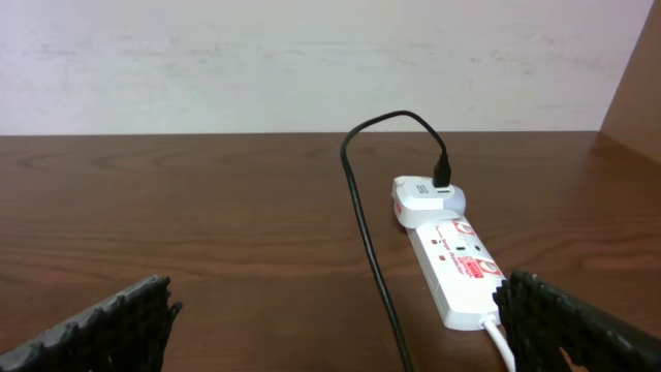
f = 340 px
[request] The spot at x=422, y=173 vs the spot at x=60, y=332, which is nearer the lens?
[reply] The spot at x=60, y=332
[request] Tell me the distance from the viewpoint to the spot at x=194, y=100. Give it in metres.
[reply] 0.571 meters
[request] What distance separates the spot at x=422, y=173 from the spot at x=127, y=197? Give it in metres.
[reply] 0.402 meters
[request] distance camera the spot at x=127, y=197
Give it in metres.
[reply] 0.435 meters
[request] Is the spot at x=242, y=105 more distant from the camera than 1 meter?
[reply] No
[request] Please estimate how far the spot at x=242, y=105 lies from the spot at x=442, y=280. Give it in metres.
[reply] 0.445 meters
